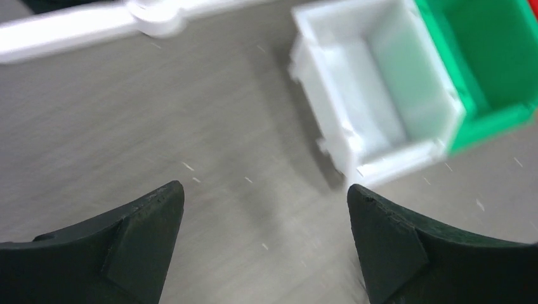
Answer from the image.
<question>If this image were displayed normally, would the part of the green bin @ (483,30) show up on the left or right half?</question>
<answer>right</answer>
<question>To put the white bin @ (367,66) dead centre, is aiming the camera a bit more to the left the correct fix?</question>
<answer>no</answer>
